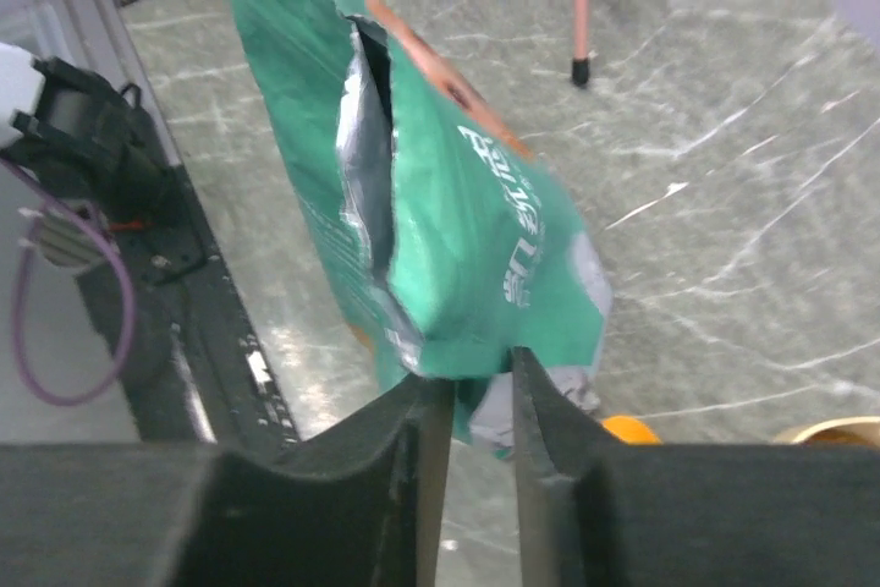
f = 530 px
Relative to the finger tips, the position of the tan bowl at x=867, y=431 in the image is lower.
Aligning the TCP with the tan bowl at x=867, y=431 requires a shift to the right.
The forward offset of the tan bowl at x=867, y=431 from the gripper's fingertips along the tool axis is 3.8 inches.
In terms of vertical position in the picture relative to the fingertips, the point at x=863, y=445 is further down.
